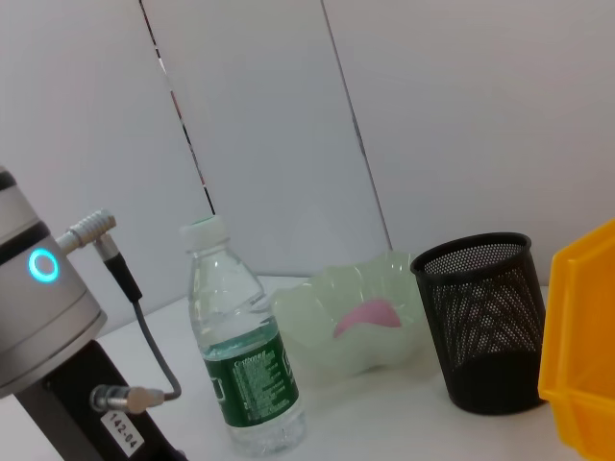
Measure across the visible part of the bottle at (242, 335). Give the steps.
True span ≈ 5.7 cm
Edges: (201, 350), (276, 323)
Span in the image = √((276 - 201)² + (350 - 323)²) = 80 px
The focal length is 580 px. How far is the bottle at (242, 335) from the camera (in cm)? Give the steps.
Depth = focal length · true span / span in the image = 580 · 5.7 / 80 = 41.3 cm
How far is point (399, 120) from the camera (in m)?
0.645
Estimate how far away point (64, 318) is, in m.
0.277
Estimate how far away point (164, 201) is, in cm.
97.3
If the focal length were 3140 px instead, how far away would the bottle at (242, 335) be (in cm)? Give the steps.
Depth = focal length · true span / span in the image = 3140 · 5.7 / 80 = 223.7 cm
